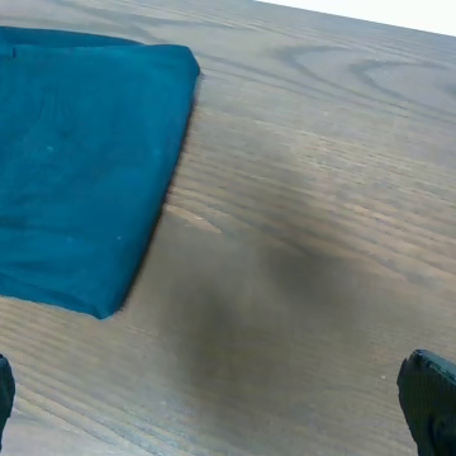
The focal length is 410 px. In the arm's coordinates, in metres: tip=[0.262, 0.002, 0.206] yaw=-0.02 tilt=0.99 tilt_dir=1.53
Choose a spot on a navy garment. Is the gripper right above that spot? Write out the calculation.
Navy garment: pixel (9, 204)
Spot straight below the gripper: (196, 439)
Gap right in the image ≈ -0.156 m
Gap up in the image ≈ 0.168 m
Image right, in the arm's axes = (cos(yaw), sin(yaw)) = (cos(-0.02), sin(-0.02)) = (1.000, -0.020)
Image up, in the arm's axes = (-sin(yaw), cos(yaw)) = (0.020, 1.000)
Move = gap right × image right + gap up × image up = -0.156 × (1.000, -0.020) + 0.168 × (0.020, 1.000) = (-0.153, 0.171) m
Target = tip + move = (0.262, 0.002) + (-0.153, 0.171) = (0.109, 0.173) m
Length of the move = √((-0.153)² + 0.171²) = 0.229 m
Lined up (within 0.02 m)? 0.229 ≥ 0.02, so no
